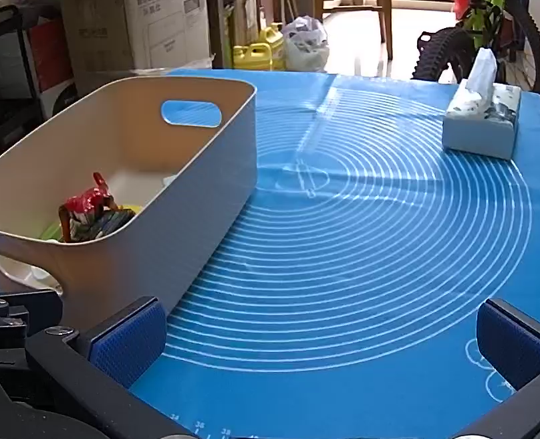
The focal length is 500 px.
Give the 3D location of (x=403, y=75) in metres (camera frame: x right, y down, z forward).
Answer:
(0.587, -0.638, 2.097)

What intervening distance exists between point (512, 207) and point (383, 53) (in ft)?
6.665

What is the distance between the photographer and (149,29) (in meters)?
1.241

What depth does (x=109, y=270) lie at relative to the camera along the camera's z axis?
1.071 feet

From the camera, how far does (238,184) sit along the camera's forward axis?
0.491m

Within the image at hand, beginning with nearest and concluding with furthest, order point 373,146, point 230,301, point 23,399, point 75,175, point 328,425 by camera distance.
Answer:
point 23,399
point 328,425
point 230,301
point 75,175
point 373,146

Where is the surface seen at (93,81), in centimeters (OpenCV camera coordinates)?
(-50.7, -38.0, 132.0)

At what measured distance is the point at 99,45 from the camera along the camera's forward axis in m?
1.239

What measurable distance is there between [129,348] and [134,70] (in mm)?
1254

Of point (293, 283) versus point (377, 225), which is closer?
point (293, 283)

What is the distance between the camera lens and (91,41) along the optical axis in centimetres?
124.2

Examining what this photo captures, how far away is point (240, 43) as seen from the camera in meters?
1.881

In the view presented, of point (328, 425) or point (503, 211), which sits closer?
point (328, 425)

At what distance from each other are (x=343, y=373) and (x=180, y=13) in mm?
1268

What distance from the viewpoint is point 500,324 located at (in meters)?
0.115

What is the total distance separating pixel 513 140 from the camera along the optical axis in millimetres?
547

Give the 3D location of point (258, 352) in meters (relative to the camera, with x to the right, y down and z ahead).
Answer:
(-0.010, 0.102, 0.376)

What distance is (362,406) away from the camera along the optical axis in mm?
326

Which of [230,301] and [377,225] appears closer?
[230,301]

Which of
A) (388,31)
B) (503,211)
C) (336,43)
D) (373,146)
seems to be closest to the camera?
(503,211)

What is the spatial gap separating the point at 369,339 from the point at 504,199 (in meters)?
0.247

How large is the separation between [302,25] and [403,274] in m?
1.873

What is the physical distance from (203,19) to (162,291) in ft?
4.210
